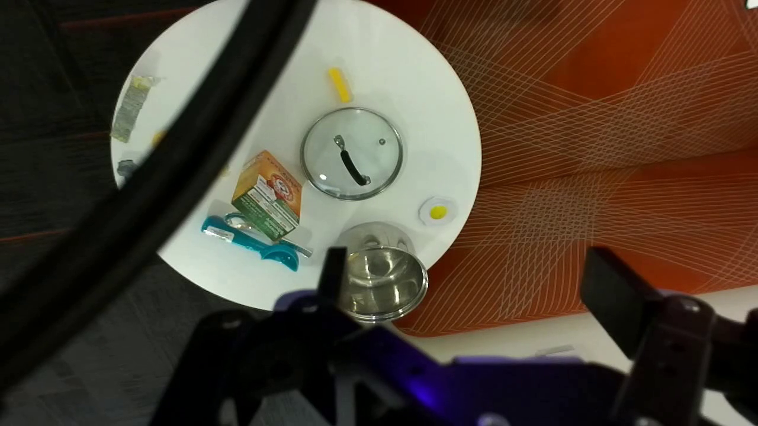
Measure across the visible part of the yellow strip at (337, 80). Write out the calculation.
Real size ~ 5.5 cm
Opposite edges: (332, 68), (348, 102)
Size in pixels = sqrt((348 - 332)**2 + (102 - 68)**2) = 38 px
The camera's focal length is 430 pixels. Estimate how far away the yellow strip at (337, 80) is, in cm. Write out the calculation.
Distance = focal length * real size / size in pixels = 430 * 5.5 / 38 = 62.2 cm
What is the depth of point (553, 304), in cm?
88.1
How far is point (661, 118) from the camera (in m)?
1.055
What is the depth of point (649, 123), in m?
1.058
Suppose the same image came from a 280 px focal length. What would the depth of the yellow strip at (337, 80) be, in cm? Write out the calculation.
Distance = focal length * real size / size in pixels = 280 * 5.5 / 38 = 40.5 cm
